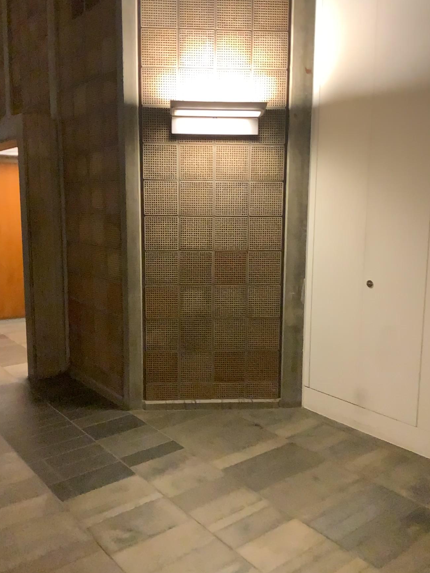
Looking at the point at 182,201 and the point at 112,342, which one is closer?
the point at 182,201

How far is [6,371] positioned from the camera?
4.79 metres

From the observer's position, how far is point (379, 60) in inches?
127

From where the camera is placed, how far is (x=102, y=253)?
163 inches

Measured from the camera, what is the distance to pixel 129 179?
368 cm

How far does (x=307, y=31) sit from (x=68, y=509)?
3.32 meters

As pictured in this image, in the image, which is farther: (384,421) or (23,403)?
(23,403)

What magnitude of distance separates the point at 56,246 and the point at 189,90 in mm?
1862

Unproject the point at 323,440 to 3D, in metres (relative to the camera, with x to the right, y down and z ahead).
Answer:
(0.70, 1.00, 3.43)

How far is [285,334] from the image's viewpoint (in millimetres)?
3937

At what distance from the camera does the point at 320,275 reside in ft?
12.4

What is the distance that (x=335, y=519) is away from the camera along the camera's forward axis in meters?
2.57

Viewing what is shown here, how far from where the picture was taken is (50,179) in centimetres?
446

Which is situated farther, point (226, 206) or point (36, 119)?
point (36, 119)

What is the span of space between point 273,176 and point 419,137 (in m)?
1.05

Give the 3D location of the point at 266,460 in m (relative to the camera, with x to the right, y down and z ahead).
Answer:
(0.30, 1.04, 3.16)

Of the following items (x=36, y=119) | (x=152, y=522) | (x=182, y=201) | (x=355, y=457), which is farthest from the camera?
(x=36, y=119)

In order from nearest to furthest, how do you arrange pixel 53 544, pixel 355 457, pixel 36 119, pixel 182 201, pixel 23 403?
pixel 53 544, pixel 355 457, pixel 182 201, pixel 23 403, pixel 36 119

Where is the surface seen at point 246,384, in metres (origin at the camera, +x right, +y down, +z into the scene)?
(0.24, 0.74, 4.01)

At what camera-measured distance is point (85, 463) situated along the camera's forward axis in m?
3.10

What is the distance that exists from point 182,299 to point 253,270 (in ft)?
1.87

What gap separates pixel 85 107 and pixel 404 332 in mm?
2939

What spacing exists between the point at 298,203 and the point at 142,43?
5.06 ft
